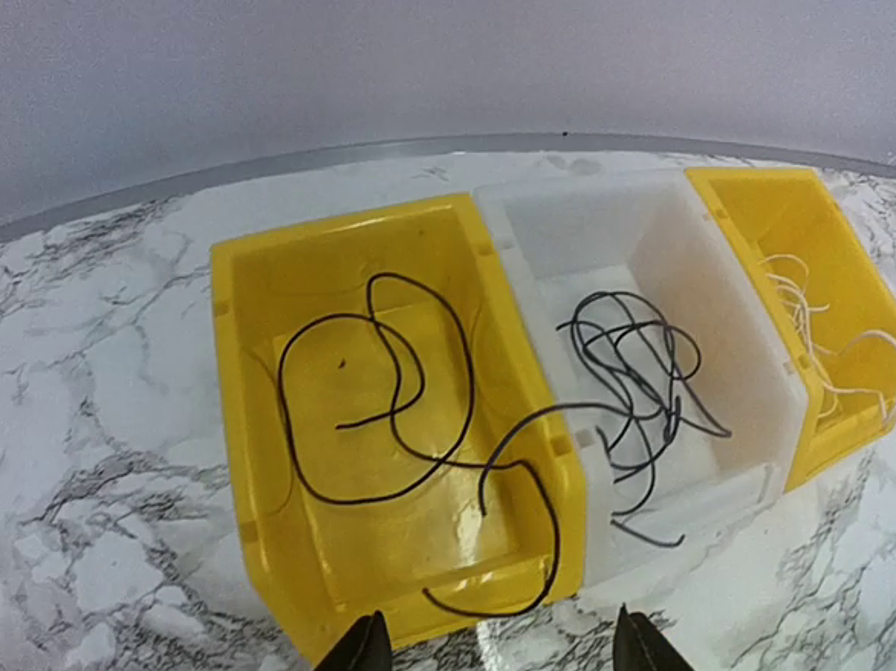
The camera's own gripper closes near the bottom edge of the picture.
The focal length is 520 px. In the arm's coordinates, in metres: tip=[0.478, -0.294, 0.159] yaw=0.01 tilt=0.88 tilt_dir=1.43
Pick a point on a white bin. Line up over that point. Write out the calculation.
White bin: at (638, 233)
Spot straight below the gripper: (457, 618)
Error right in the picture ≈ 0.099 m
Error up in the picture ≈ 0.199 m
Picture right, in the arm's axes = (cos(yaw), sin(yaw)) = (cos(0.01), sin(0.01)) = (1.000, 0.010)
Picture up, in the arm's axes = (-sin(yaw), cos(yaw)) = (-0.010, 1.000)
Move = error right · picture right + error up · picture up = 0.099 · (1.000, 0.010) + 0.199 · (-0.010, 1.000) = (0.097, 0.200) m
Goal = tip + move = (0.478, -0.294) + (0.097, 0.200) = (0.575, -0.094) m
Distance to move = √(0.097² + 0.200²) = 0.222 m
Lined up to begin with (within 0.02 m)? 0.222 ≥ 0.02, so no
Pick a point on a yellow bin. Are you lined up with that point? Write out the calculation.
Yellow bin: at (774, 213)
Spot straight below the gripper: (457, 618)
Error right in the picture ≈ 0.199 m
Error up in the picture ≈ 0.225 m
Picture right, in the arm's axes = (cos(yaw), sin(yaw)) = (cos(0.01), sin(0.01)) = (1.000, 0.010)
Picture up, in the arm's axes = (-sin(yaw), cos(yaw)) = (-0.010, 1.000)
Move = error right · picture right + error up · picture up = 0.199 · (1.000, 0.010) + 0.225 · (-0.010, 1.000) = (0.197, 0.227) m
Goal = tip + move = (0.478, -0.294) + (0.197, 0.227) = (0.675, -0.067) m
Distance to move = √(0.197² + 0.227²) = 0.301 m
Lined up (within 0.02 m)? 0.301 ≥ 0.02, so no
